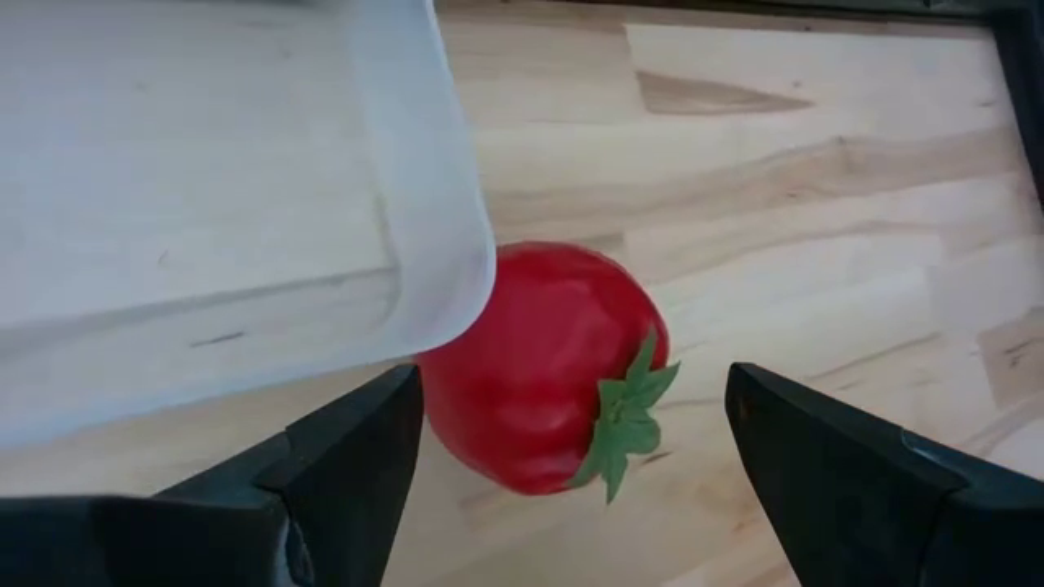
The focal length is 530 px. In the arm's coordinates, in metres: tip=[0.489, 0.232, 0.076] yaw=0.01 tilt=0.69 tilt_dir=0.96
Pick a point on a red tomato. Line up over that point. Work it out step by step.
Red tomato: at (547, 367)
Going straight down, the gripper lands at: (554, 392)
Gap right in the picture: about -0.002 m
Gap up in the picture: about 0.005 m
Picture right, in the arm's axes = (cos(yaw), sin(yaw)) = (cos(0.01), sin(0.01)) = (1.000, 0.010)
Picture up, in the arm's axes = (-sin(yaw), cos(yaw)) = (-0.010, 1.000)
Move = gap right * picture right + gap up * picture up = -0.002 * (1.000, 0.010) + 0.005 * (-0.010, 1.000) = (-0.002, 0.005) m
New position = tip + move = (0.489, 0.232) + (-0.002, 0.005) = (0.487, 0.237) m
Length of the move = sqrt((-0.002)^2 + 0.005^2) = 0.005 m
Lined up before the move (within 0.02 m)? 0.005 < 0.02, so yes
